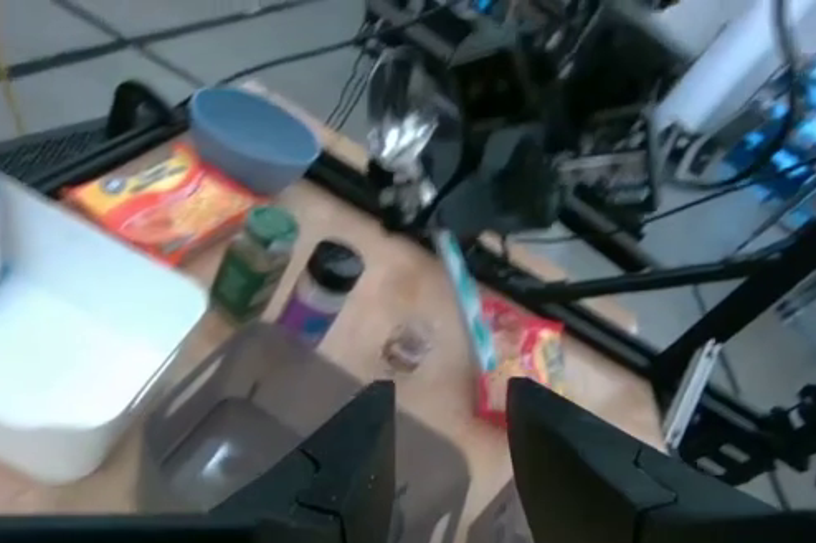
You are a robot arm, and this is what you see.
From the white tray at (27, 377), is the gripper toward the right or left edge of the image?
Right.
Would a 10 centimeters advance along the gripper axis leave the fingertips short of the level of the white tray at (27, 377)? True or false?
True.
